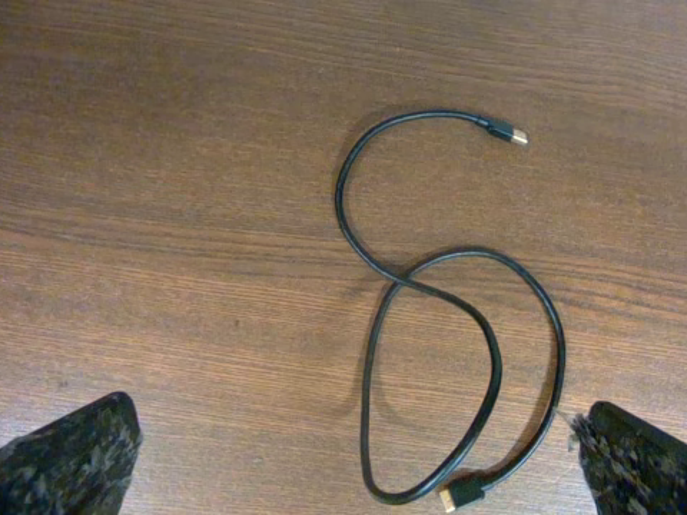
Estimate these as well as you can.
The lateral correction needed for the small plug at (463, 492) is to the right.
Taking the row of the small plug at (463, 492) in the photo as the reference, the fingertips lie above it.
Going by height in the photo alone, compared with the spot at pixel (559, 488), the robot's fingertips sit higher.
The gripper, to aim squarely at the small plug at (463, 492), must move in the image down.
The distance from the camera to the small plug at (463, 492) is 302 mm.
